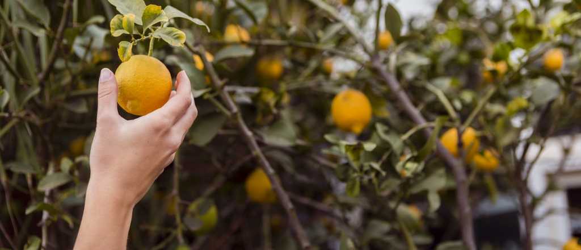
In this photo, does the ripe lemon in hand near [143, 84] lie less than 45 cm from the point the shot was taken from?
nope
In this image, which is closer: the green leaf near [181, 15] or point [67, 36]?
the green leaf near [181, 15]
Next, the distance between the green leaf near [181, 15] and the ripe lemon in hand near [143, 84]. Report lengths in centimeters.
8.7 cm
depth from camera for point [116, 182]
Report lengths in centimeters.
79.5 cm
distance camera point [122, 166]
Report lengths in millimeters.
797 mm
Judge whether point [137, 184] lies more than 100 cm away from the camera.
nope
